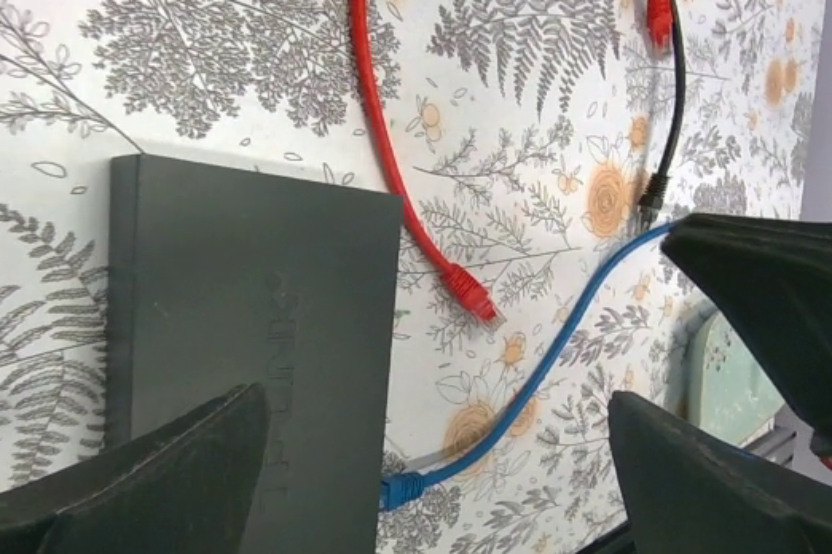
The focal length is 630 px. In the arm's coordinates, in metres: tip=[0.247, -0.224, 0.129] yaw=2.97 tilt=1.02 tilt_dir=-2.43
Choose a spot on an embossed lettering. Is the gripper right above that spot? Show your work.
Embossed lettering: pixel (278, 370)
Spot straight below the gripper: (251, 352)
Error right in the picture ~ 0.009 m
Error up in the picture ~ -0.008 m
Picture right, in the arm's axes = (cos(yaw), sin(yaw)) = (cos(2.97), sin(2.97)) = (-0.985, 0.171)
Picture up, in the arm's axes = (-sin(yaw), cos(yaw)) = (-0.171, -0.985)
Move = error right * picture right + error up * picture up = 0.009 * (-0.985, 0.171) + (-0.008) * (-0.171, -0.985) = (-0.007, 0.009) m
New position = tip + move = (0.247, -0.224) + (-0.007, 0.009) = (0.240, -0.215) m
Length of the move = sqrt((-0.007)**2 + 0.009**2) = 0.011 m
Lined up (within 0.02 m)? 0.011 < 0.02, so yes
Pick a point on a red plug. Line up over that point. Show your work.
Red plug: pixel (472, 293)
Spot straight below the gripper: (251, 352)
Error right in the picture ~ 0.122 m
Error up in the picture ~ 0.010 m
Picture right, in the arm's axes = (cos(yaw), sin(yaw)) = (cos(2.97), sin(2.97)) = (-0.985, 0.171)
Picture up, in the arm's axes = (-sin(yaw), cos(yaw)) = (-0.171, -0.985)
Move = error right * picture right + error up * picture up = 0.122 * (-0.985, 0.171) + 0.010 * (-0.171, -0.985) = (-0.122, 0.011) m
New position = tip + move = (0.247, -0.224) + (-0.122, 0.011) = (0.125, -0.213) m
Length of the move = sqrt((-0.122)**2 + 0.011**2) = 0.122 m
Lined up before the move (within 0.02 m)? 0.122 >= 0.02, so no
